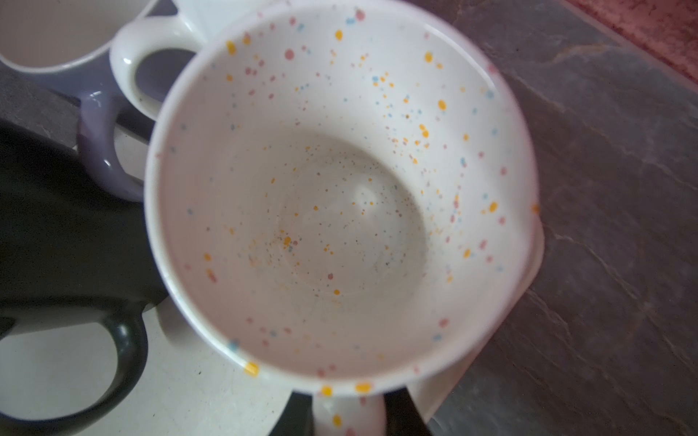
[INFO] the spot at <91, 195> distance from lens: 11 centimeters
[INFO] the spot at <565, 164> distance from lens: 15 centimeters
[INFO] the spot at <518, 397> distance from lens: 12 centimeters
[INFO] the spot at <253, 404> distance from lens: 13 centimeters
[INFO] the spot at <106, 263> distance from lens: 11 centimeters
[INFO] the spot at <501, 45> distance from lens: 18 centimeters
